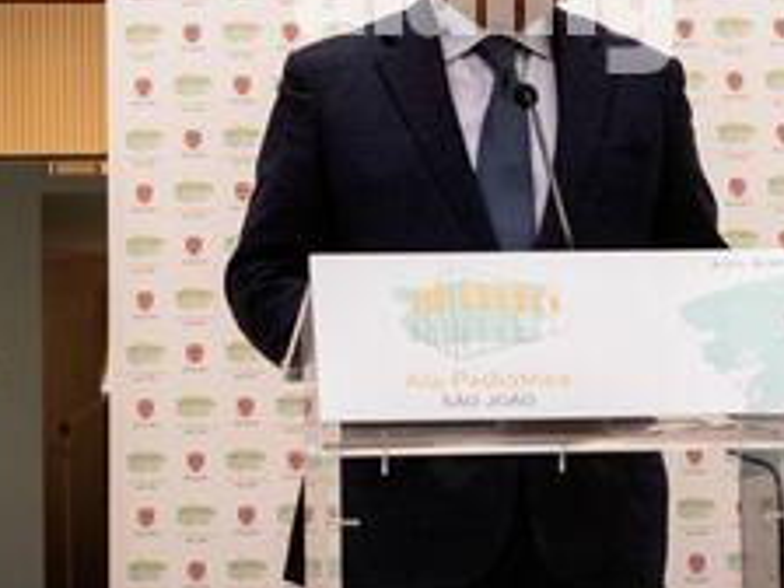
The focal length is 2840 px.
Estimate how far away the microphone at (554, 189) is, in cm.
347.8
